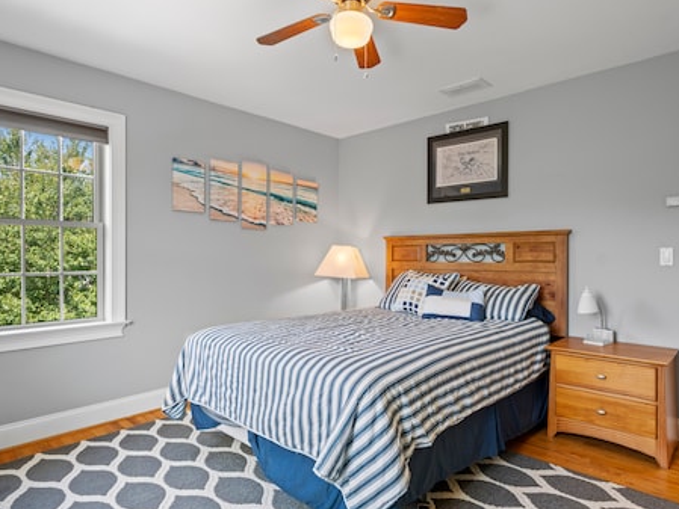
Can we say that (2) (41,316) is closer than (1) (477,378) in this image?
No

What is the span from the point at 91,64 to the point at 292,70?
53.2 inches

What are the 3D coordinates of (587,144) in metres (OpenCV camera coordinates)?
(1.79, -0.80, 3.19)

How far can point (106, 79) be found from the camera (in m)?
3.29

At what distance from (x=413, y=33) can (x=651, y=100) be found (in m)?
1.65

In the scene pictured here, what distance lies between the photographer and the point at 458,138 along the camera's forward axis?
3921 millimetres

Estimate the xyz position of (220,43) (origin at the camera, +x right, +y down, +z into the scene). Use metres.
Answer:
(-0.72, -1.29, 2.81)

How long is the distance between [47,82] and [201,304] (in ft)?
6.13

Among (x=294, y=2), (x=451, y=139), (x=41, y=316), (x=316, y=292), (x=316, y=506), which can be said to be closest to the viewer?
(x=316, y=506)

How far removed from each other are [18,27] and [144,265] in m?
1.62

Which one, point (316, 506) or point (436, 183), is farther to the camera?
point (436, 183)

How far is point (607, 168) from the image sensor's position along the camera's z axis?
3.10 metres

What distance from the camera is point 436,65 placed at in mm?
3099

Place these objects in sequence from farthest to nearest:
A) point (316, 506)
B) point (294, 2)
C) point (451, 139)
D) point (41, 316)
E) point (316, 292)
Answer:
point (316, 292) > point (451, 139) > point (41, 316) > point (294, 2) > point (316, 506)

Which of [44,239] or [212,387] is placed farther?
[44,239]

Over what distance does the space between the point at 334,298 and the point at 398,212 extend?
121 centimetres

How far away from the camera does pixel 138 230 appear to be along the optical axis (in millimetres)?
3443

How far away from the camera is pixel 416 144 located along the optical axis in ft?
14.0

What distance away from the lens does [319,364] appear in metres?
2.03

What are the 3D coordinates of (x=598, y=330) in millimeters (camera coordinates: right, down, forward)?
(1750, 511, 2975)

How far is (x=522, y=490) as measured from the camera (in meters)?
2.19

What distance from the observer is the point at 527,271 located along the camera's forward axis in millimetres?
3457

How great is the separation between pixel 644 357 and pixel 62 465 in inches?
131
